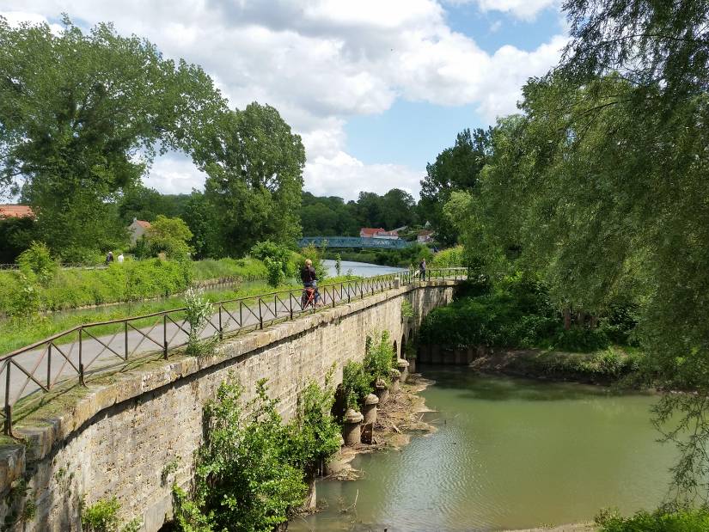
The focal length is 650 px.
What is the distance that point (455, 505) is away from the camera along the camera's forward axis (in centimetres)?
1334

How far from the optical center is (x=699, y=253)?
27.0 feet

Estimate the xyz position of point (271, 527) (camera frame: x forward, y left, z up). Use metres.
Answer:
(9.55, 1.24, -3.88)

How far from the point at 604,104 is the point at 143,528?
28.5 feet

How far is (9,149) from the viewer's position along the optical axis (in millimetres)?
27341

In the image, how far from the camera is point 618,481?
1503 centimetres

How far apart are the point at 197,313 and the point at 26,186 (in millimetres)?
23201

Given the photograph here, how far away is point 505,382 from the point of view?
26457 millimetres

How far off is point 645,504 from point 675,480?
423 cm

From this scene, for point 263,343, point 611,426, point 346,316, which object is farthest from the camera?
point 611,426

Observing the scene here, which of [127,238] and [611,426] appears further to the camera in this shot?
[127,238]

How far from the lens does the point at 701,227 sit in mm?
8120

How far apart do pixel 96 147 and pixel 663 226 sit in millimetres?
25900

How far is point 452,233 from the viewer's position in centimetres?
5733

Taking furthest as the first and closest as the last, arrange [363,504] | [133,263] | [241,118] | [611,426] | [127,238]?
[241,118] > [127,238] > [133,263] > [611,426] > [363,504]

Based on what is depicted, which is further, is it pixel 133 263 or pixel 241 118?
pixel 241 118

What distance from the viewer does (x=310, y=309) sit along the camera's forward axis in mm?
15092

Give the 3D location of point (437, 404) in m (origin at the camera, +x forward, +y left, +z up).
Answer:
(22.05, -2.80, -4.71)

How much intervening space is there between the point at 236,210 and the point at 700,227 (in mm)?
35475

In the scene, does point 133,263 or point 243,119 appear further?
point 243,119

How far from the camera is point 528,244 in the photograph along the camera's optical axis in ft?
43.1

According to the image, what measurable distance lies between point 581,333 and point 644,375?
1841 centimetres

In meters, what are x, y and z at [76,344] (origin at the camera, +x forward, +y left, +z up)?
(11.13, 4.85, -1.37)
